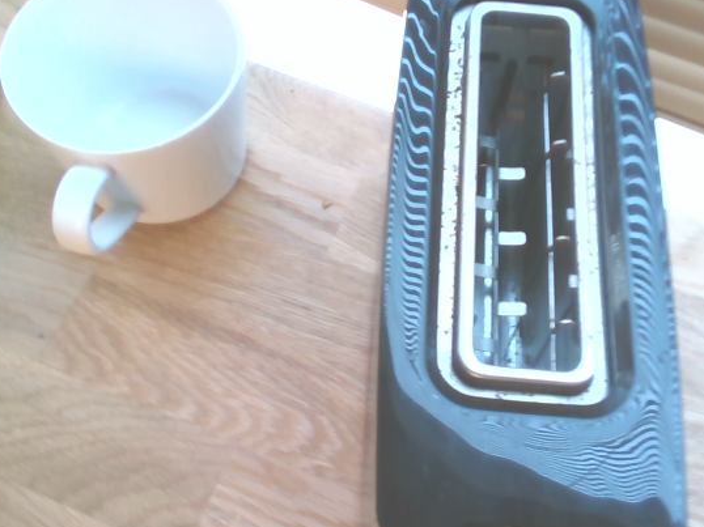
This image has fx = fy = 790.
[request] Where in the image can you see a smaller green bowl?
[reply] I don't see a smaller green bowl.
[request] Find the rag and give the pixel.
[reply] This image doesn't seem to have a rag in it.
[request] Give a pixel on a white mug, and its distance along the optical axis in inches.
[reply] (131,94), 16.8 inches
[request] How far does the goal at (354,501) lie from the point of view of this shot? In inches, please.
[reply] I can't find the goal in this picture.
